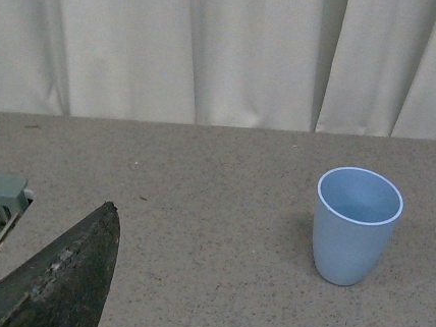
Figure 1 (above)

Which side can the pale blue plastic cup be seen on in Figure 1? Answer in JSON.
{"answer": "right"}
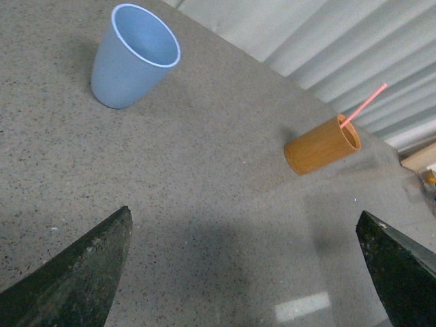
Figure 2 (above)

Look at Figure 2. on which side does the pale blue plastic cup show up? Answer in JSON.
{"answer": "left"}
